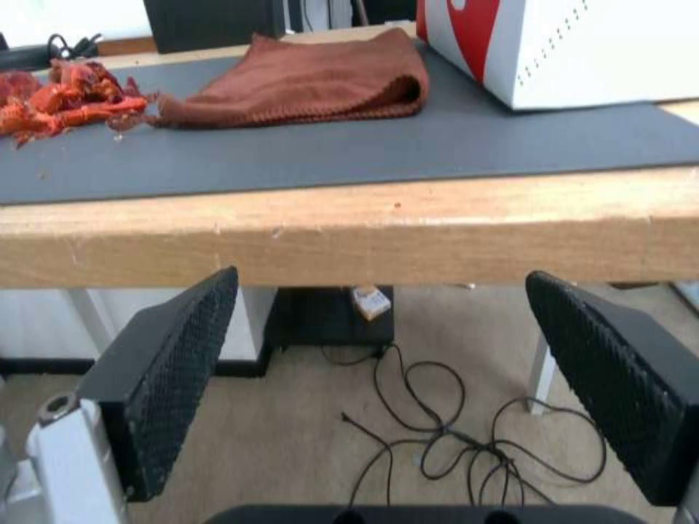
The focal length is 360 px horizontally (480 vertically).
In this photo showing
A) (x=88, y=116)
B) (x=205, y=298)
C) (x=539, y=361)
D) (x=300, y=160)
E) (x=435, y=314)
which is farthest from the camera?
(x=435, y=314)

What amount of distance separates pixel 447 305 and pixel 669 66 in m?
1.140

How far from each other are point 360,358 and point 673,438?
1.128m

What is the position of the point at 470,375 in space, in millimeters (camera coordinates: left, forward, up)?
(-360, 1092, -253)

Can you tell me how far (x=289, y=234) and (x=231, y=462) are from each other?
97.0cm

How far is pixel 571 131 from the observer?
18.6cm

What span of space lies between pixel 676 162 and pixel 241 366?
3.797 feet

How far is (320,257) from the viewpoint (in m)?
0.144

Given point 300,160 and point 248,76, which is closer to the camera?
point 300,160

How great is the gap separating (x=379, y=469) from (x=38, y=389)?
3.904 feet

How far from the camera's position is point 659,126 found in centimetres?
18.0

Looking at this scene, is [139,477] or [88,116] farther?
[88,116]

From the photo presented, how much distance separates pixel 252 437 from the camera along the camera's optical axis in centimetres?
101.1

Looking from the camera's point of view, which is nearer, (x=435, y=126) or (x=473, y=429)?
(x=435, y=126)

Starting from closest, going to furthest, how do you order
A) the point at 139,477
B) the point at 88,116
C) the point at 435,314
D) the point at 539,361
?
the point at 139,477 < the point at 88,116 < the point at 539,361 < the point at 435,314

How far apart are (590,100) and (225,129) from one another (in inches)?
9.02

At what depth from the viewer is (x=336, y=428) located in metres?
1.010

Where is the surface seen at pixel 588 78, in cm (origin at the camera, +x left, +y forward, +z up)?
(-13.6, 20.4, 8.1)

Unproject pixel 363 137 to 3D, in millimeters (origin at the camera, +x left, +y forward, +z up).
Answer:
(-6, 205, 56)

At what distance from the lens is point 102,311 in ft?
3.689

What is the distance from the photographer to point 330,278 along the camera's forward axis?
147 millimetres

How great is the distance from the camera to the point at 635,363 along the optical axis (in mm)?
79

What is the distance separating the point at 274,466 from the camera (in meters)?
0.947
